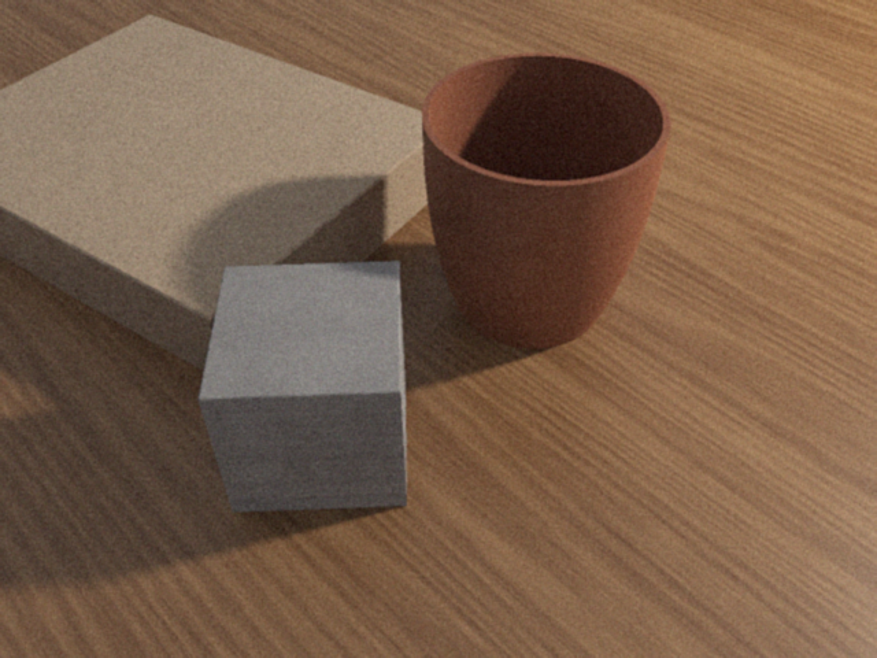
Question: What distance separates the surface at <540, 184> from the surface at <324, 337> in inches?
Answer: Roughly 3.1 inches

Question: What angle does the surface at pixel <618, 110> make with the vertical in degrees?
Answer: Roughly 2°

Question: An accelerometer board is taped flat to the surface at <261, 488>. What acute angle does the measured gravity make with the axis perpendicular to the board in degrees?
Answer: Roughly 90°

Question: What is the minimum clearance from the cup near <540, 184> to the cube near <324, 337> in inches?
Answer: Roughly 0.9 inches

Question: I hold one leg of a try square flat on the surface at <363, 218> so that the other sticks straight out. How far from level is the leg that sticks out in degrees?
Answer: Roughly 0°

